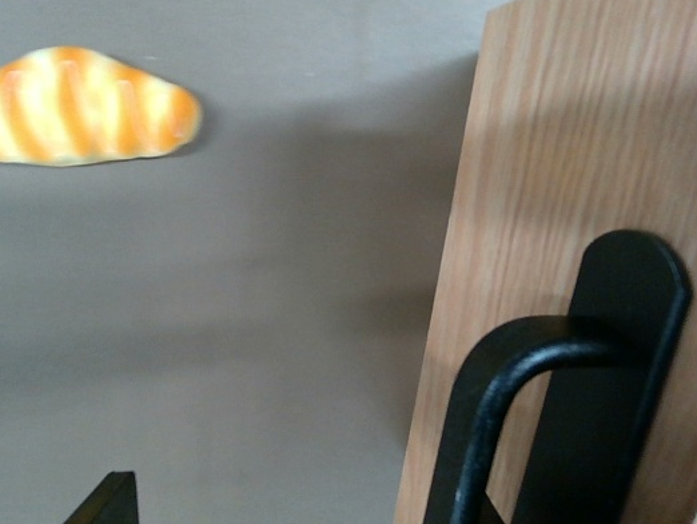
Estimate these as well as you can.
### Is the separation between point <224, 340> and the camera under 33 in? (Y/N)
Y

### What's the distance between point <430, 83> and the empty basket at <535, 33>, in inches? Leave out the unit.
Empty basket not found

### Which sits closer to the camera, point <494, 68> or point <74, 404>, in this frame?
point <494, 68>

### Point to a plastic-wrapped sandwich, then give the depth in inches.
Plastic-wrapped sandwich not visible

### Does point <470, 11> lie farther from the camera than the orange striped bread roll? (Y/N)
Y

